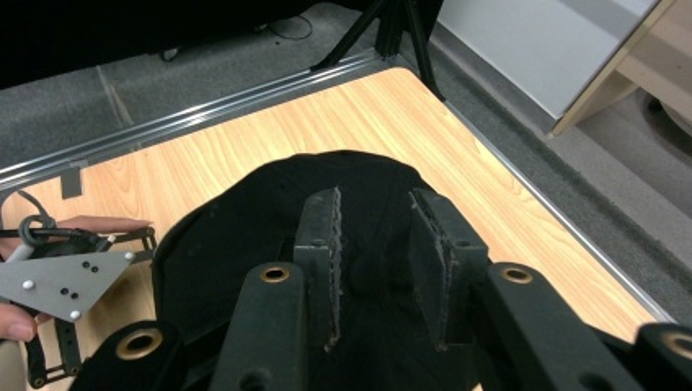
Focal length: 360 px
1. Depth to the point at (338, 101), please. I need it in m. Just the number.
0.56
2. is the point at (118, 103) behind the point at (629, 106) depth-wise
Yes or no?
No
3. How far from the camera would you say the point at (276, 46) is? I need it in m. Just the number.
1.60
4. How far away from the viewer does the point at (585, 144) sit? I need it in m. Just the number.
1.43
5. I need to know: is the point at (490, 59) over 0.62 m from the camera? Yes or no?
Yes
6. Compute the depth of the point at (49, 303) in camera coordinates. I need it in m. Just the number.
0.24
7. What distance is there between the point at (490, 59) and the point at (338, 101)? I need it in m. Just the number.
1.25
